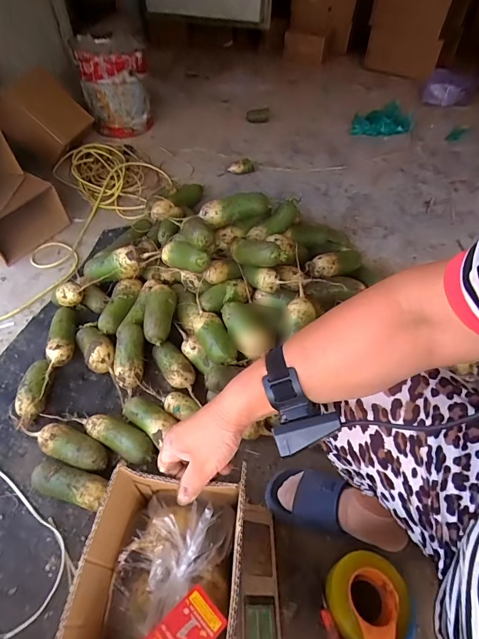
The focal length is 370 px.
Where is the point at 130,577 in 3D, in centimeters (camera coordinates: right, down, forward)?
(-12.7, 30.2, 43.1)

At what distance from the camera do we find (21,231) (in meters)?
1.044

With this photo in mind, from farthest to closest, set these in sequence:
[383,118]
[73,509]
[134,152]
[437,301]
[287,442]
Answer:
[134,152] > [383,118] > [73,509] > [287,442] > [437,301]

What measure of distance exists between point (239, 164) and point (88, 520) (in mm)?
1050

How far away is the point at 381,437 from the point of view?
1.308 ft

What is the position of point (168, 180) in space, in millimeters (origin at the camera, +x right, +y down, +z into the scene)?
(-238, -466, 1237)

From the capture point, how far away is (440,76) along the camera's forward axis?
1.154 m

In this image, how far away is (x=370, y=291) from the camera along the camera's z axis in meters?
0.345

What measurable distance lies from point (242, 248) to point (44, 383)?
0.512m

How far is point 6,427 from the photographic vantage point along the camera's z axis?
30.85 inches

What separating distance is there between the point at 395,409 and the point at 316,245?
65.4cm

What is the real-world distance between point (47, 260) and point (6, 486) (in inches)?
24.21

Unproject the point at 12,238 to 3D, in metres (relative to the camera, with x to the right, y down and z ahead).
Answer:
(-0.637, -0.227, 1.035)

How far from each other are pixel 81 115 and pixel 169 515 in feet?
4.284

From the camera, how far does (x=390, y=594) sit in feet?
1.923

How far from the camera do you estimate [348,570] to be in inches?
24.00

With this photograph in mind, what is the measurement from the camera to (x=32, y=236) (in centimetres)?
107.5

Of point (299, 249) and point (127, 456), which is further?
point (299, 249)

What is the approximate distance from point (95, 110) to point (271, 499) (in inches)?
55.59

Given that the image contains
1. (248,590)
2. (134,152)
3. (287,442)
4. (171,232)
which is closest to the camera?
(287,442)

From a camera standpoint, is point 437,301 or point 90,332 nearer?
point 437,301

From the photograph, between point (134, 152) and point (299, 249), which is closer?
point (299, 249)

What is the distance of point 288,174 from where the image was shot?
3.932ft
